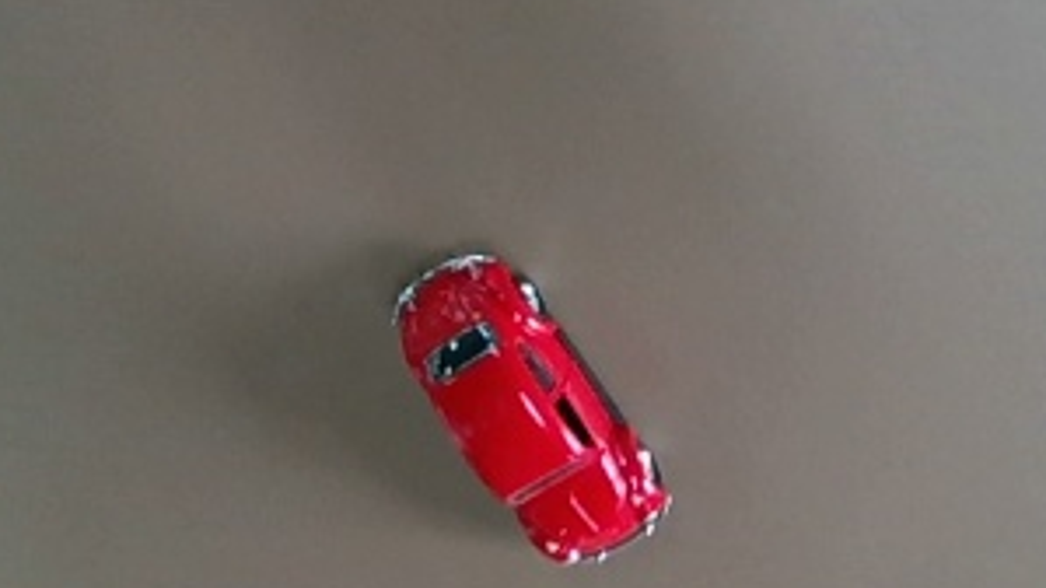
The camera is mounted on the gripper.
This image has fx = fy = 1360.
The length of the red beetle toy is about 10.9 cm.
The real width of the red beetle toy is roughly 4.7 cm.
